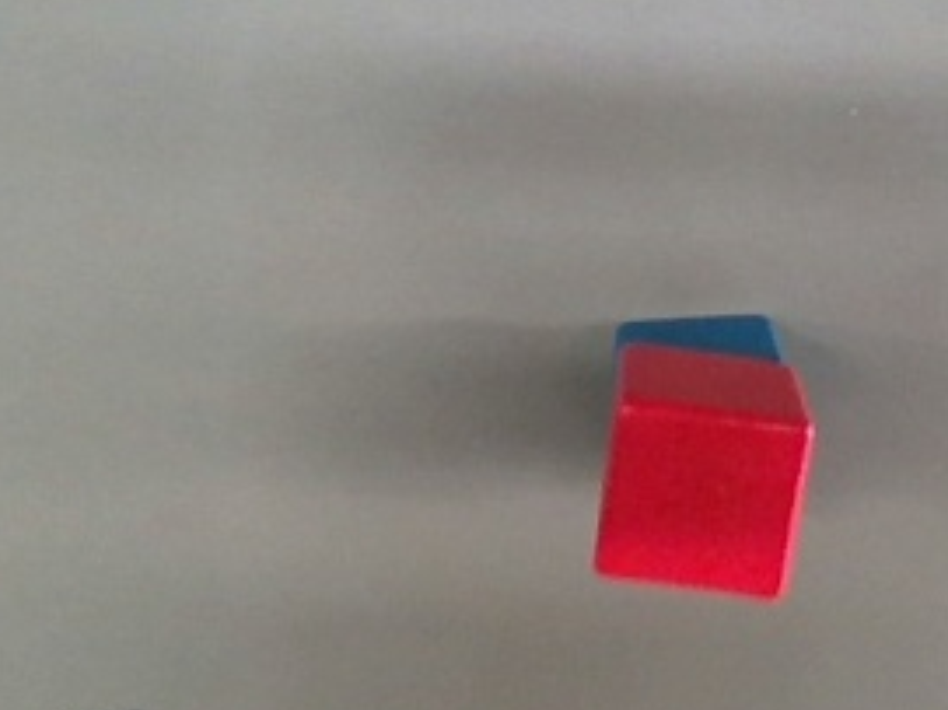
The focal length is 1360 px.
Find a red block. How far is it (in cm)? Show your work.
Location: (701, 487)
Edge pixels: (610, 458), (801, 484)
Size in pixels = √((801 − 610)² + (484 − 458)²) = 193 px
Actual size ≈ 4.8 cm
Distance = focal length × actual size ÷ size in pixels = 1360 × 4.8 ÷ 193 = 33.8 cm
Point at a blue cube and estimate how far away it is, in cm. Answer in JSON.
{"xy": [694, 337], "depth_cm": 41.9}
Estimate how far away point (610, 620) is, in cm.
45.8
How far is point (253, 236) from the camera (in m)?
0.425
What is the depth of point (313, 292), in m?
0.430
